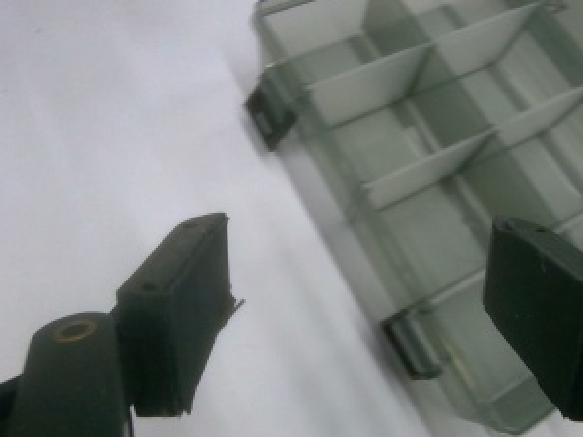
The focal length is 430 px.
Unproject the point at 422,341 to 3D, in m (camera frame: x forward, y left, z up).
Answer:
(0.151, -0.047, -0.044)

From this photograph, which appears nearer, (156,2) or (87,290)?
(87,290)

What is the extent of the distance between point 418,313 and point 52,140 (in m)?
0.179

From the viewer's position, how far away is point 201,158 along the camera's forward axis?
0.204m

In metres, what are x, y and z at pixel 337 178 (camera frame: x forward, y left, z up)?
(0.172, -0.019, 0.016)

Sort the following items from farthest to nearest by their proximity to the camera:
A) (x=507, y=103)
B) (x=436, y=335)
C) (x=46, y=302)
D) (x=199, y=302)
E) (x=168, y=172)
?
(x=507, y=103) > (x=168, y=172) > (x=46, y=302) > (x=436, y=335) > (x=199, y=302)

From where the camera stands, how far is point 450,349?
0.140 metres

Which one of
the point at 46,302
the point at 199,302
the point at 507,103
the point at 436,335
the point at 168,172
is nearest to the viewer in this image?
the point at 199,302

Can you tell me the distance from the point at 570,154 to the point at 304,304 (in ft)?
0.522

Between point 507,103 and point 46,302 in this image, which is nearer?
point 46,302

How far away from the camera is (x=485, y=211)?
0.653ft

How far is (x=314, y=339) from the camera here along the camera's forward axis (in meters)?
0.180

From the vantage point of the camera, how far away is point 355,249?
0.193 meters

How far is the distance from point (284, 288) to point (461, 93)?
114 millimetres

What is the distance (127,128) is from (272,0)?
0.090m

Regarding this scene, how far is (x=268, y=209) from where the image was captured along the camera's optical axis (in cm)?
19.7

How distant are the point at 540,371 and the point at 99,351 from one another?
76 millimetres

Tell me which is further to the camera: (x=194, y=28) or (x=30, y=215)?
(x=194, y=28)

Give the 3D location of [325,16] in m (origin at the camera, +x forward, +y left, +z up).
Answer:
(0.207, -0.017, 0.099)

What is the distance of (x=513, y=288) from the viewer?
0.284 ft

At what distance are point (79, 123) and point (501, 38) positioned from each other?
211 mm

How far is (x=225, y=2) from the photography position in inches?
9.31

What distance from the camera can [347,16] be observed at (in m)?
0.214
